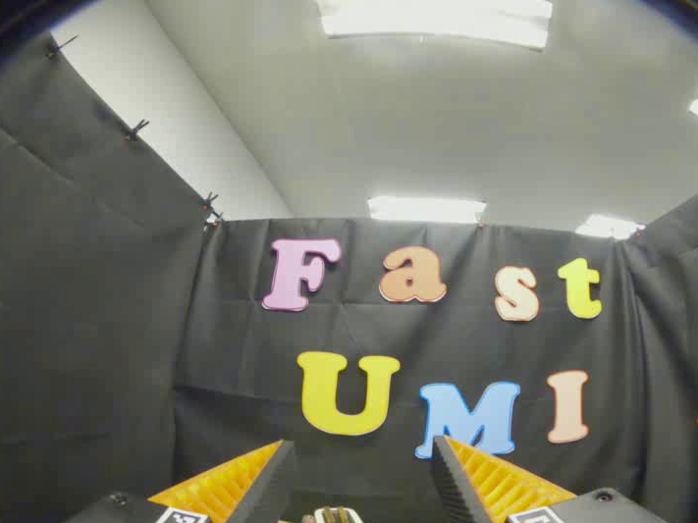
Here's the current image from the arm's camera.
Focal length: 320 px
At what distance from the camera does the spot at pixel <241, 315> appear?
122.7 cm.
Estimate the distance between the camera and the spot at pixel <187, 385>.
It's 107.0 cm away.
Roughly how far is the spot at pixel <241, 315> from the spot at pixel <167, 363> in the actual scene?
It's about 39.8 cm.
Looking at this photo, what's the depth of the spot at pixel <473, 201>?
That's 314.6 cm.
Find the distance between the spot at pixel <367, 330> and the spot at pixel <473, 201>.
That's roughly 262.2 cm.
